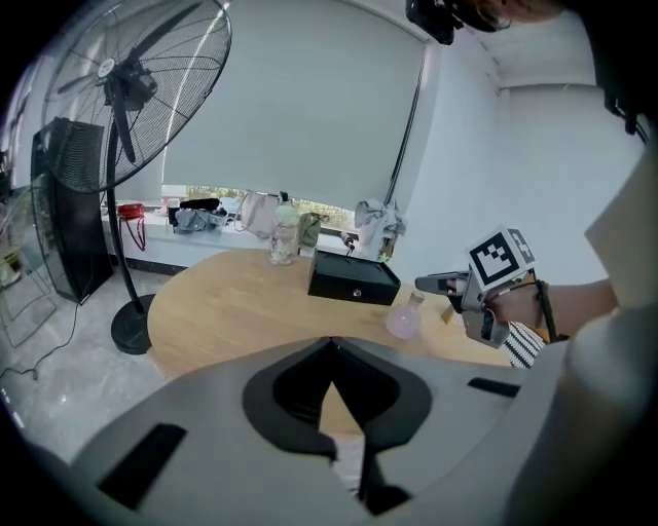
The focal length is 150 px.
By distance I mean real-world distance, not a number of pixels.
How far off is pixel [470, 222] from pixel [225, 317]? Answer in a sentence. Measured point to point, pixel [225, 317] and pixel [470, 222] are 195.3 cm apart.
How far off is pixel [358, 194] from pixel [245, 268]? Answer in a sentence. Measured point to point, pixel [245, 268] and pixel [358, 194] are 103.8 cm apart.
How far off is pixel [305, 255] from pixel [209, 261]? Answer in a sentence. Measured point to point, pixel [209, 261] and pixel [305, 255] are 60.7 cm apart.
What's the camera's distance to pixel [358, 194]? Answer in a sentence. The z-distance from the camera to pixel [358, 194] is 115.9 cm.
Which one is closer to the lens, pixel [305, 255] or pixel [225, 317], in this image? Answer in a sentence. Checking pixel [305, 255] against pixel [225, 317], the one with less depth is pixel [225, 317].
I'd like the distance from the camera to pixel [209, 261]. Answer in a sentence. Pixel [209, 261] lies at roughly 40.7 cm from the camera.
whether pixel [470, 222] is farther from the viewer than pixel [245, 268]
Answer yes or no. Yes
